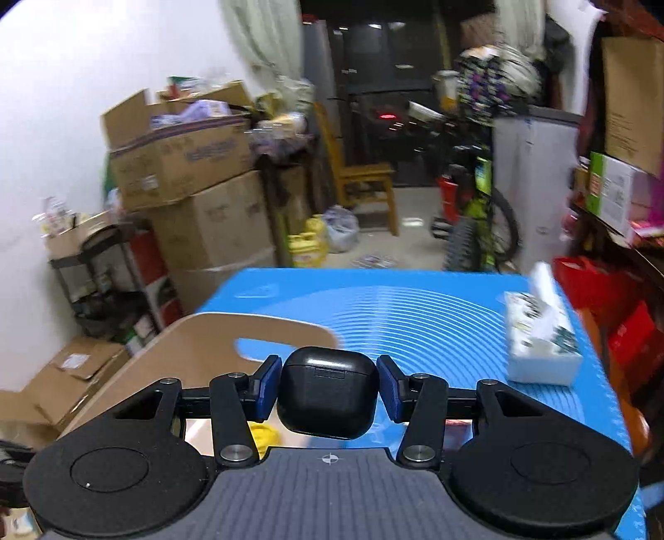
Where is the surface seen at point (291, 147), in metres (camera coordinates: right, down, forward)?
(-0.180, -0.668, 1.315)

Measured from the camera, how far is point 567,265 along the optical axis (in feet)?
2.692

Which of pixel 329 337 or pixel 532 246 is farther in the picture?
pixel 532 246

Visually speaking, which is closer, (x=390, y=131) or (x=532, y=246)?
(x=532, y=246)

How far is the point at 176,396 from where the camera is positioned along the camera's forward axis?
7.9cm

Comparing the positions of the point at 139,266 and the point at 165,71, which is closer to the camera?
the point at 139,266

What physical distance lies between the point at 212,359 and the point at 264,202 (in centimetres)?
102.7

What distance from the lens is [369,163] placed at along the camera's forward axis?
2954mm

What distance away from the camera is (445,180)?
1.957 m

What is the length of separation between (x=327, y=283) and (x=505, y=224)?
1.178 meters

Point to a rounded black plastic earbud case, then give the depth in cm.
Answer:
(328, 393), 11.8 cm

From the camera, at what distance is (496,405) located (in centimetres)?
7.4

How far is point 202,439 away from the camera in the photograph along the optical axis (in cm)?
30.8

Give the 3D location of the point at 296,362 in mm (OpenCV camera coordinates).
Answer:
(-14, 28, 125)

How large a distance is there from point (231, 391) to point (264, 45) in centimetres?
206.3

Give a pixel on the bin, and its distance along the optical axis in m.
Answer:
(199, 345), 0.331 m

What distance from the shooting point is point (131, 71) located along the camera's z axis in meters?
1.068

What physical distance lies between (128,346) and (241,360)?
0.882 meters

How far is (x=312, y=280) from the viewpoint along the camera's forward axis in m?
0.611
